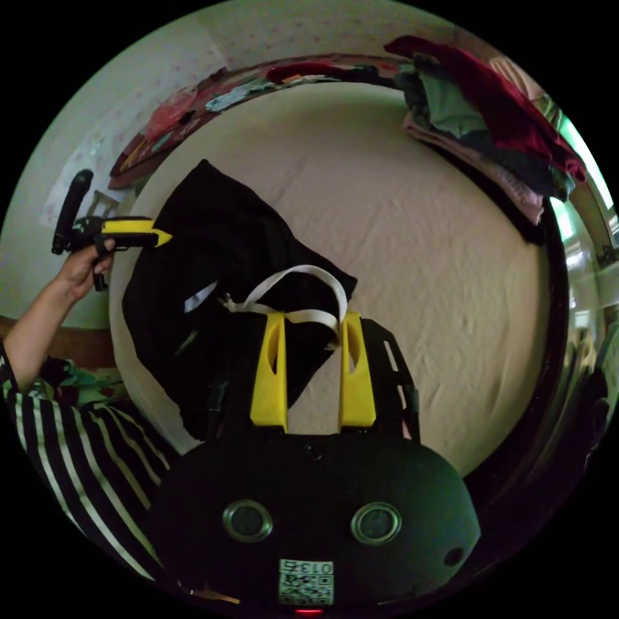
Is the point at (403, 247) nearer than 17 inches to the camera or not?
yes
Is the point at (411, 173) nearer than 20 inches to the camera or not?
yes
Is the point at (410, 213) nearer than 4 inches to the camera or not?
no
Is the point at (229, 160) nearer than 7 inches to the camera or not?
no
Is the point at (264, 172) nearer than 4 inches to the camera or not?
no
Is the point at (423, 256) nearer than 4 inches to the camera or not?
no
